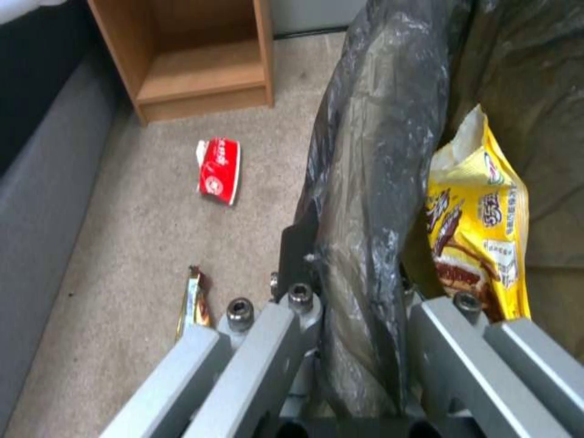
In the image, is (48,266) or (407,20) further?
(48,266)

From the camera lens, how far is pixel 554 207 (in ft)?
0.756

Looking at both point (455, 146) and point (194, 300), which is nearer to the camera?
point (455, 146)

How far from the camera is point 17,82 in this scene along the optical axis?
56.1 cm

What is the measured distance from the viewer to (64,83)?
70.4 cm

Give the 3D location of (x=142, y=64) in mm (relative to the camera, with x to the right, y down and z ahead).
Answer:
(-456, -369, 911)

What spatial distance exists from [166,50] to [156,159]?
34.6 centimetres

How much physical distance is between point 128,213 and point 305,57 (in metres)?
0.671

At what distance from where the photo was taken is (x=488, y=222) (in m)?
0.229

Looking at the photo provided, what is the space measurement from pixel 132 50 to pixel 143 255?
0.485 meters

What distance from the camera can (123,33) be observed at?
0.827 meters

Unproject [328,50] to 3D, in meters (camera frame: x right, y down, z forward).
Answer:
(0.125, -0.452, 1.035)

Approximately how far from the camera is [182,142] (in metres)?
0.865

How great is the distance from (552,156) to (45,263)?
2.630ft

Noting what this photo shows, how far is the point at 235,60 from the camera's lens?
0.927 metres

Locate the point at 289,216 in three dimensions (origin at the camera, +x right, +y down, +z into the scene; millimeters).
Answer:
(-6, -15, 688)

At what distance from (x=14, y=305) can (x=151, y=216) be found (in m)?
0.278

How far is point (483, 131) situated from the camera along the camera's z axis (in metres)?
0.209

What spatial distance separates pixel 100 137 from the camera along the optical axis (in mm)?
858

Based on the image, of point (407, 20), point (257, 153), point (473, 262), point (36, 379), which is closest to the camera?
point (407, 20)

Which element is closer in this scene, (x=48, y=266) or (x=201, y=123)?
(x=48, y=266)

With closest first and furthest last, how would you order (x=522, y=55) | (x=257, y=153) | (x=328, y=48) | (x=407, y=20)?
(x=407, y=20), (x=522, y=55), (x=257, y=153), (x=328, y=48)

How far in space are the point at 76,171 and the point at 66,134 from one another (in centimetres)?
6.9
